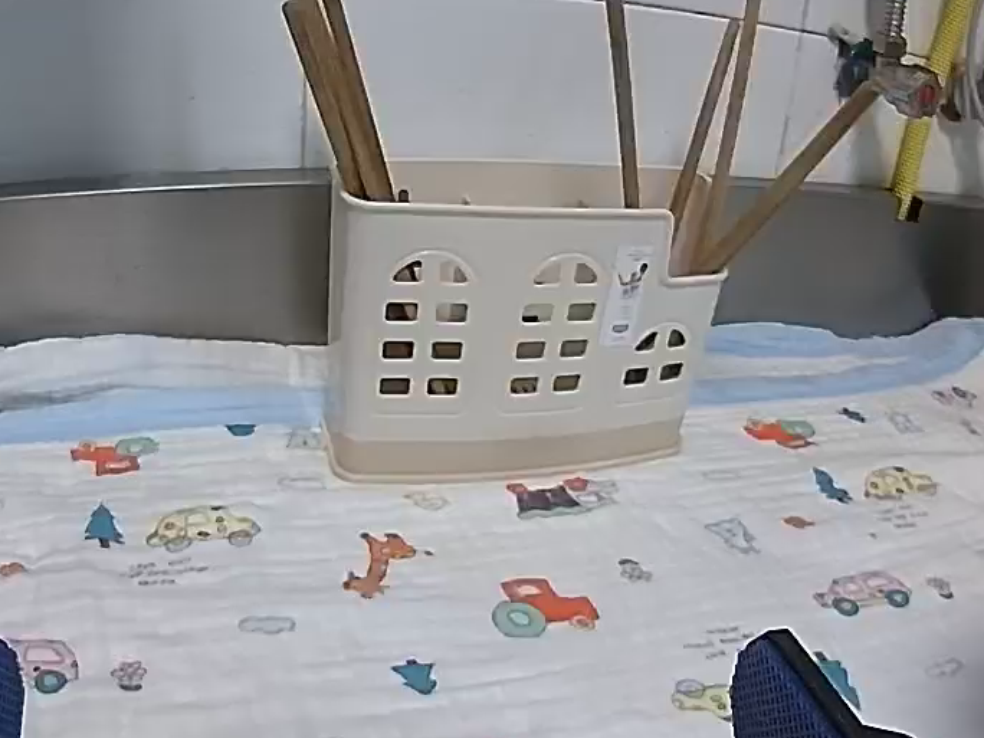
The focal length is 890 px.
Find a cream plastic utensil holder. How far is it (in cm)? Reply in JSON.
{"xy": [514, 331], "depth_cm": 39.9}
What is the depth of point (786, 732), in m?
0.090
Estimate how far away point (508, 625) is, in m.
0.352
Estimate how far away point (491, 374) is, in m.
0.411
